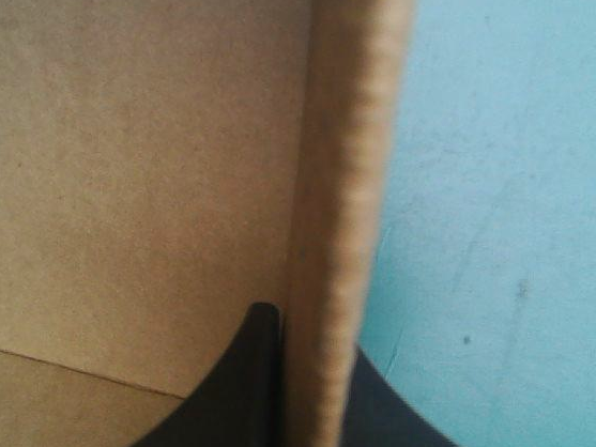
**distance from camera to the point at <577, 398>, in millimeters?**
267 mm.

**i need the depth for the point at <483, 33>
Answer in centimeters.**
28.5 cm.

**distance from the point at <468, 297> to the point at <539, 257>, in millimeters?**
41 mm.

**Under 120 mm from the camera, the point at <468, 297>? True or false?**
False.

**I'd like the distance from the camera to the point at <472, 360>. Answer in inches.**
10.8 in.

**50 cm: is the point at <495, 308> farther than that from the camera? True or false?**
False.

